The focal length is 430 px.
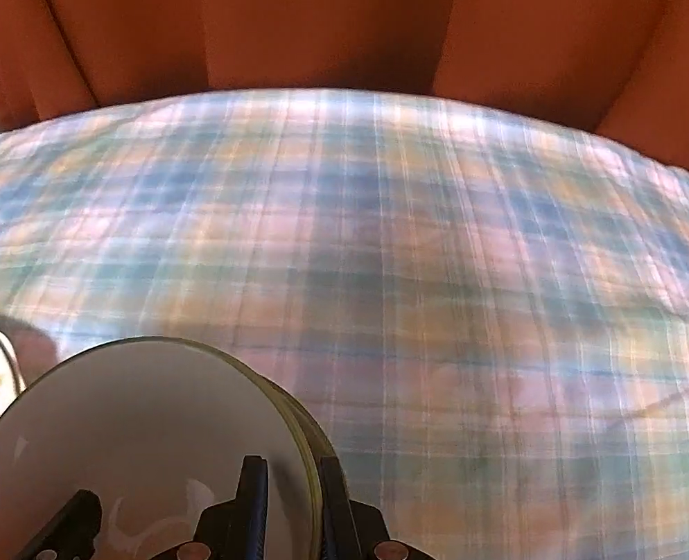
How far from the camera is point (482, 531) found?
189 mm

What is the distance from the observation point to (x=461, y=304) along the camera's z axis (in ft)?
0.934

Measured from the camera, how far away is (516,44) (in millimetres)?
397

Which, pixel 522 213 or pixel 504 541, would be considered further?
pixel 522 213

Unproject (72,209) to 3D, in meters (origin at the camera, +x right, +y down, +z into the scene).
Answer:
(-0.243, -0.076, 0.332)

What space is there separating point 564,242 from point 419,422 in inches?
8.69

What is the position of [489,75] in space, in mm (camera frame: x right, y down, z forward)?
(170, -239, 433)

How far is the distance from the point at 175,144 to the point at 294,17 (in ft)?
0.630

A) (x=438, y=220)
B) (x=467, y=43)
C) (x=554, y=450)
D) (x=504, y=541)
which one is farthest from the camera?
(x=467, y=43)

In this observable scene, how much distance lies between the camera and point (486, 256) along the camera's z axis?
0.317m

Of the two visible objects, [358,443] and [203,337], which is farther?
[203,337]

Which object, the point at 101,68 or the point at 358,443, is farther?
the point at 101,68

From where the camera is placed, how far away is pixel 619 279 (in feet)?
1.047

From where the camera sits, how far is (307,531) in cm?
8.6

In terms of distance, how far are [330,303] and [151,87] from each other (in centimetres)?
38.9

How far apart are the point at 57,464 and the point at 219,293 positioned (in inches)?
6.78

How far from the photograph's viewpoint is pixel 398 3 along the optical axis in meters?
0.388

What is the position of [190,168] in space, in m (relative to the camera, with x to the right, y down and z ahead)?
(-0.137, -0.108, 0.370)

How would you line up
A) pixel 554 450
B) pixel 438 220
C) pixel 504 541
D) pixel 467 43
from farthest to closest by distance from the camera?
pixel 467 43 → pixel 438 220 → pixel 554 450 → pixel 504 541

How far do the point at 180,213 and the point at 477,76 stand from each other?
0.354 m

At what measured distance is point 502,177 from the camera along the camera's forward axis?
39.2cm

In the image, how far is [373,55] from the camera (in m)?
0.444

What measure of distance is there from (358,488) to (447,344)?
10.7 centimetres
